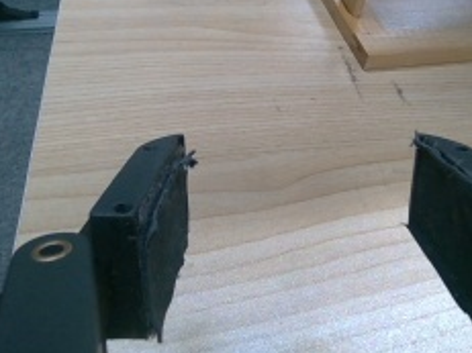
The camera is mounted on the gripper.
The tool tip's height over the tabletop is 53 mm.
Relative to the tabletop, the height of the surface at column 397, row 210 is 0 mm.
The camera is 141 mm above the tabletop.
